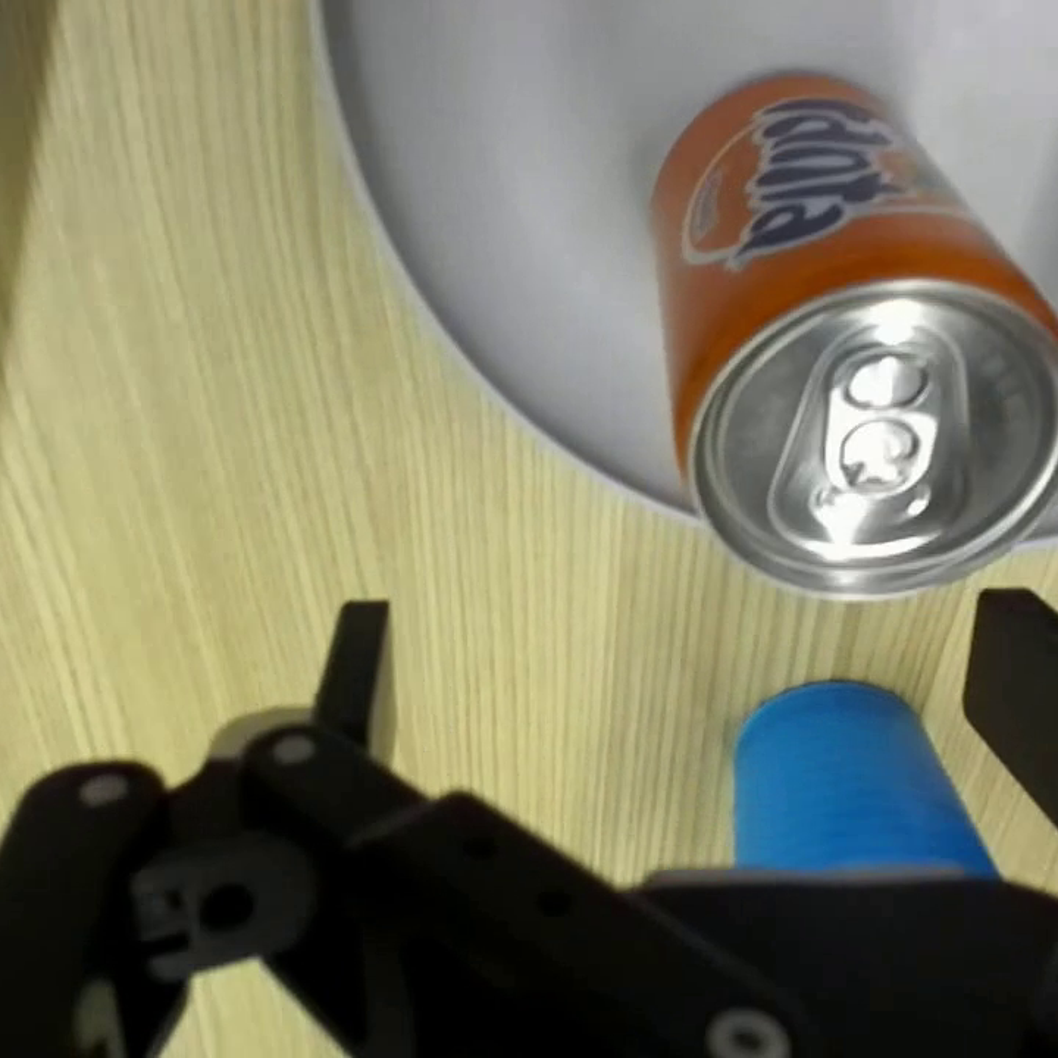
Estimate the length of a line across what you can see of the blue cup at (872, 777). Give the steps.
Physical size: about 5.9 cm
Edges: (733, 774), (950, 780)
Size in the image = sqrt((950 - 733)^2 + (780 - 774)^2) = 217 px
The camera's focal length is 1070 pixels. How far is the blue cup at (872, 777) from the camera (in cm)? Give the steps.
Depth = focal length * physical size / size in the image = 1070 * 5.9 / 217 = 29.1 cm
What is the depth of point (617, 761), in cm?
34.4
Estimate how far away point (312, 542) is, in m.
0.303
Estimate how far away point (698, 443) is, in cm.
15.6
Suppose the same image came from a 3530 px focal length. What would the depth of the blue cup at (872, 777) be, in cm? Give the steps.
Depth = focal length * physical size / size in the image = 3530 * 5.9 / 217 = 96.0 cm
